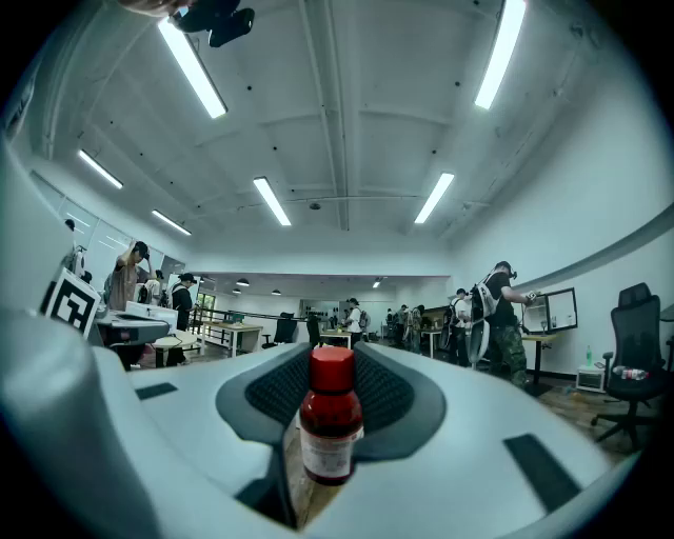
From where this photo was taken, how far away is the point at <301, 188>? (in m) Return JSON. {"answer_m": 3.07}
From where this photo was taken, how far away is the point at <414, 200>? (in m) Return JSON. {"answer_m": 3.01}
camera to the point at <312, 328> distance pls
(in m) Return JSON. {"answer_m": 3.18}
In this image, is the point at <233, 253> over 2 m away from the camera? Return JSON. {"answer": true}
